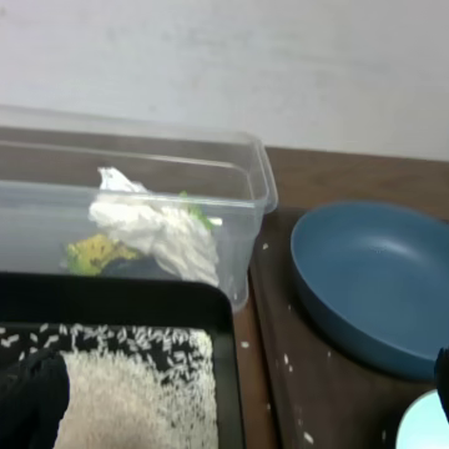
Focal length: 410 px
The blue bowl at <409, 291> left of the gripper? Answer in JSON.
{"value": false}

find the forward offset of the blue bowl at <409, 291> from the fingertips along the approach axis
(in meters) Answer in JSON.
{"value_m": 0.244}

